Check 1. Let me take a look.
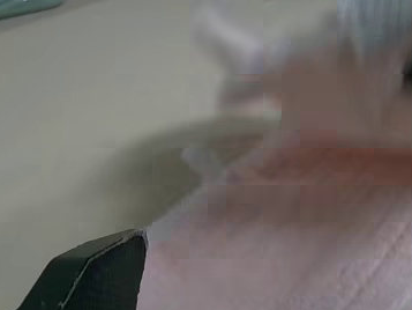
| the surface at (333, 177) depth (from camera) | 23.2 centimeters |
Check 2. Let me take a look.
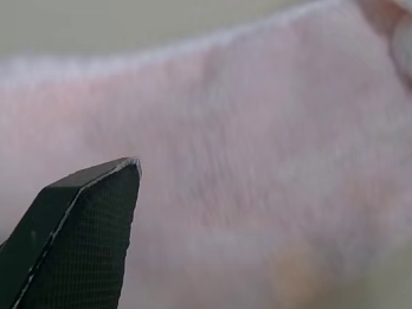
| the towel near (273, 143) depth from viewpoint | 16.4 centimeters |
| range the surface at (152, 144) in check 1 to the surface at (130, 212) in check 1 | 6.4 centimeters |
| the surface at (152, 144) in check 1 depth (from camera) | 28.5 centimeters |
